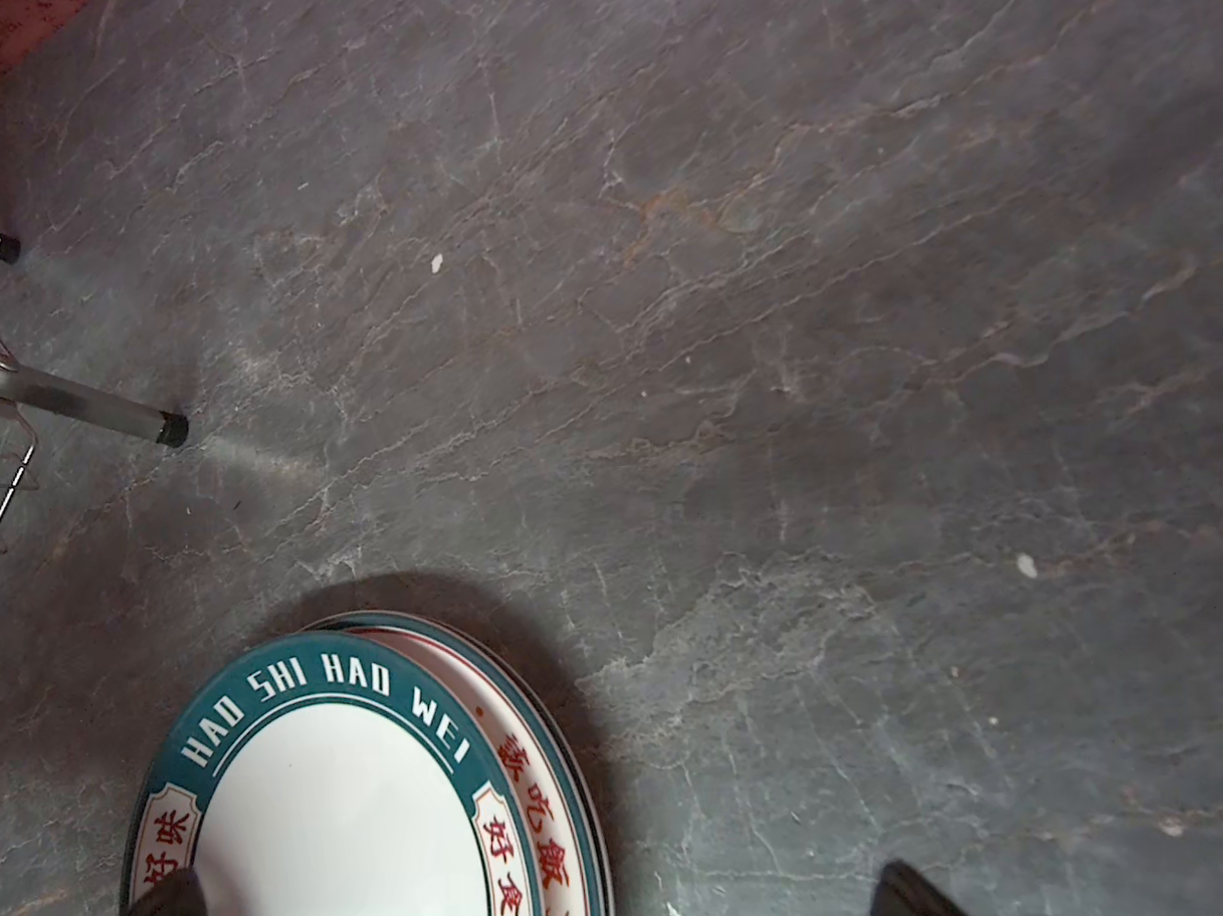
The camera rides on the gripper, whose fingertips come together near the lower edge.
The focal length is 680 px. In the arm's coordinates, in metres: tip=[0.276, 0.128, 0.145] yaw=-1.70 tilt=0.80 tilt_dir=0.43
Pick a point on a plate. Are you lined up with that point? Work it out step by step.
Plate: at (329, 791)
Going straight down, the gripper lands at: (728, 776)
Offset right in the picture: about -0.136 m
Offset up in the picture: about -0.010 m
Picture right, in the arm's axes = (cos(yaw), sin(yaw)) = (cos(-1.70), sin(-1.70)) = (-0.129, -0.992)
Picture up, in the arm's axes = (-sin(yaw), cos(yaw)) = (0.992, -0.129)
Move = offset right * picture right + offset up * picture up = -0.136 * (-0.129, -0.992) + (-0.010) * (0.992, -0.129) = (0.008, 0.136) m
New position = tip + move = (0.276, 0.128) + (0.008, 0.136) = (0.284, 0.264) m
Distance to move = sqrt(0.008^2 + 0.136^2) = 0.136 m
Lined up (within 0.02 m)? 0.136 >= 0.02, so no
